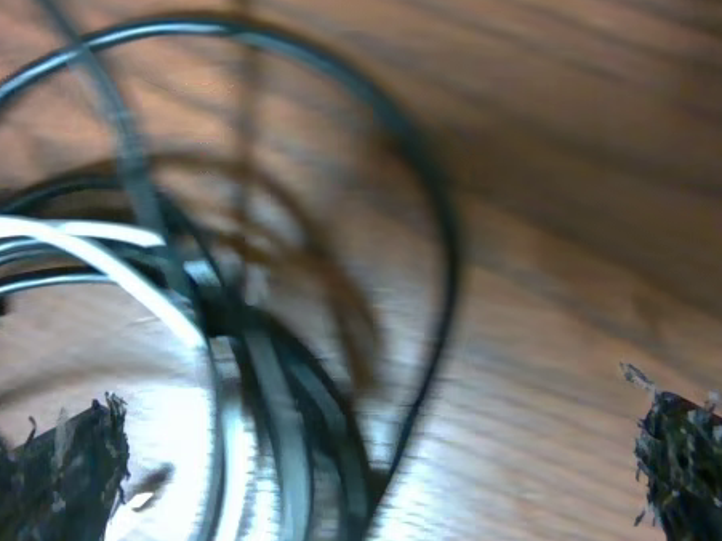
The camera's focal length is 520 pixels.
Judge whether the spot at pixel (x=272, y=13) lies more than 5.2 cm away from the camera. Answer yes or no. yes
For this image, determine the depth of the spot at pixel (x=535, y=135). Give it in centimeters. Roughly 11.7 cm.
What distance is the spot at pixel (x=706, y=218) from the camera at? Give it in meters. That's 0.114 m.
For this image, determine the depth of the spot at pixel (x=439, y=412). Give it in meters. Maybe 0.131 m.
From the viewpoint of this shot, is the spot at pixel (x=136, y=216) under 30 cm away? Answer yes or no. yes
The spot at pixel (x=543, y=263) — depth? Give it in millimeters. Estimated at 121 mm.
